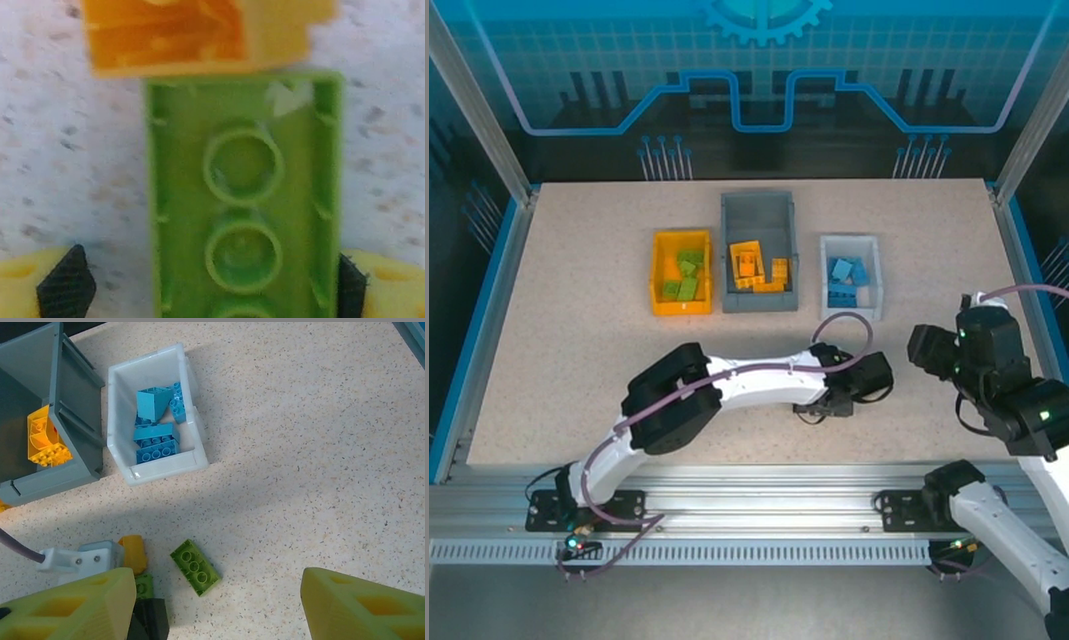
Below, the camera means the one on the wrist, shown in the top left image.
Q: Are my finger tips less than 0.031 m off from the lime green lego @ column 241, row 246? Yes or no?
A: yes
